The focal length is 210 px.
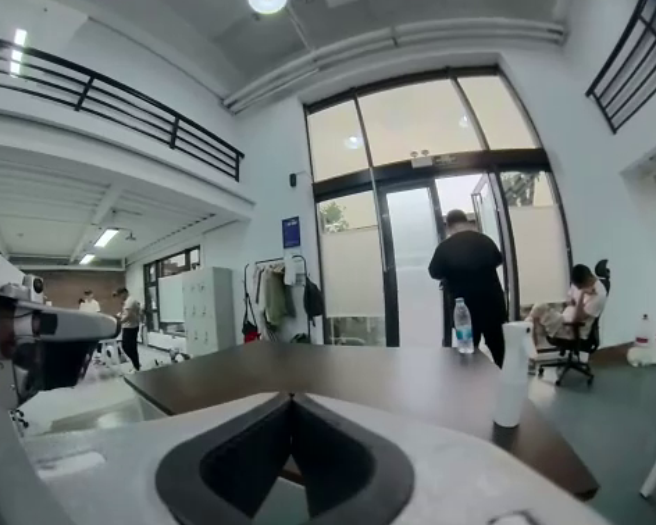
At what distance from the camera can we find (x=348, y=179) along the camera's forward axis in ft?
9.939

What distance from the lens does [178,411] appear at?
34.8 cm

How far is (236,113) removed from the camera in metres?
3.552

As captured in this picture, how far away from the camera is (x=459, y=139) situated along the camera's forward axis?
2604 millimetres

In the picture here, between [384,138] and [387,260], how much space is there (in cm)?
180.7

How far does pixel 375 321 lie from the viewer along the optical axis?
2784 millimetres

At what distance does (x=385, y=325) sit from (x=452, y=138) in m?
2.745

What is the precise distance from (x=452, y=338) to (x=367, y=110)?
3.501m

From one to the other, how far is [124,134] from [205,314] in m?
2.654

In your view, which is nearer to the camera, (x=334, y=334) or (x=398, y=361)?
(x=398, y=361)

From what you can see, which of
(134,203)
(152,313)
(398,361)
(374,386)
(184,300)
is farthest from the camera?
(152,313)

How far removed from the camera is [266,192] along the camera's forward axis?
3206mm

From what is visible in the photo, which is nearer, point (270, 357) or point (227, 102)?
point (270, 357)

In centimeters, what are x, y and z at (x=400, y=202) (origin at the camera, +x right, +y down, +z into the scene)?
(98.8, -82.1, 282.9)

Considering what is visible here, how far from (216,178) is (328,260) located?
6.354 feet

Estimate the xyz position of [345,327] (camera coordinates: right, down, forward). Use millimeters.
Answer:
(262, 915, 2927)

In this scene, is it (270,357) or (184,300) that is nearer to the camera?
(270,357)

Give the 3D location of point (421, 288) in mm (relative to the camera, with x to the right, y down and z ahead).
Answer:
(1207, 306, 2637)

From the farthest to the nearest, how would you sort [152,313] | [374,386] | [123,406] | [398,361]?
[152,313]
[123,406]
[398,361]
[374,386]

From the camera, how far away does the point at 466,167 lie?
2.498m

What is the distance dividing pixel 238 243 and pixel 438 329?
3.236 m

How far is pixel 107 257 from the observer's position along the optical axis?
4119mm

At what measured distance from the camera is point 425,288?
2621 mm
